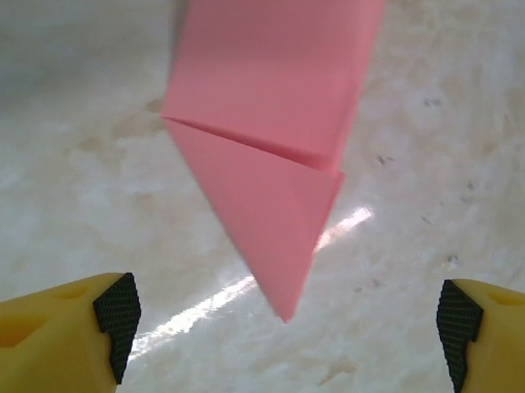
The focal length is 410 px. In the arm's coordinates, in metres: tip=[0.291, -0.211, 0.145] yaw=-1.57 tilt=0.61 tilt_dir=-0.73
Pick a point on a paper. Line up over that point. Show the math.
Paper: at (272, 92)
Where the gripper would land: (180, 209)
Offset right in the picture ≈ 0.041 m
Offset up in the picture ≈ 0.061 m
Picture right, in the arm's axes = (cos(yaw), sin(yaw)) = (cos(-1.57), sin(-1.57)) = (0.001, -1.000)
Picture up, in the arm's axes = (-sin(yaw), cos(yaw)) = (1.000, 0.001)
Move = offset right × picture right + offset up × picture up = 0.041 × (0.001, -1.000) + 0.061 × (1.000, 0.001) = (0.061, -0.041) m
Goal = tip + move = (0.291, -0.211) + (0.061, -0.041) = (0.352, -0.252) m
Distance to move = √(0.061² + (-0.041)²) = 0.073 m
Lined up before the move (within 0.02 m)? 0.073 ≥ 0.02, so no
